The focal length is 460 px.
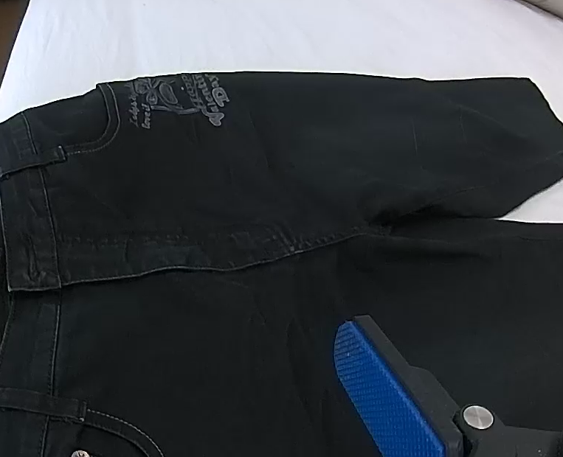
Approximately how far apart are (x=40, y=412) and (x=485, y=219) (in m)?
0.440

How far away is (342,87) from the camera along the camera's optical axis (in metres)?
0.515

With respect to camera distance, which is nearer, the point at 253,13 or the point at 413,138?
the point at 413,138

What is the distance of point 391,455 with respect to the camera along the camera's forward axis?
0.291 feet

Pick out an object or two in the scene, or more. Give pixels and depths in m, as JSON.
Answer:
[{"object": "bed", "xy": [235, 24], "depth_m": 0.593}]

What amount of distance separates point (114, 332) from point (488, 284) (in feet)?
1.092

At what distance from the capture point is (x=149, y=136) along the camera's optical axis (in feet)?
1.354

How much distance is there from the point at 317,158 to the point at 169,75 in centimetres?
19.3

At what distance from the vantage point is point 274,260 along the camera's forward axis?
36.3 centimetres

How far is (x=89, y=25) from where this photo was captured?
531 millimetres

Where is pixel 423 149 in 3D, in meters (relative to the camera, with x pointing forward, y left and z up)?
(0.493, -0.163, 0.082)

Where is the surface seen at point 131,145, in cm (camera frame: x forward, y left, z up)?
(40.0, 13.6, 7.7)

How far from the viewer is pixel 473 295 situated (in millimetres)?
394

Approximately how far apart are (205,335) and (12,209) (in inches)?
7.39

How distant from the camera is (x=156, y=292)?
321 mm

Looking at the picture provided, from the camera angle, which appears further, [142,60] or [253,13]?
[253,13]

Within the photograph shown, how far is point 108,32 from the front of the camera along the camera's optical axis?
524 mm
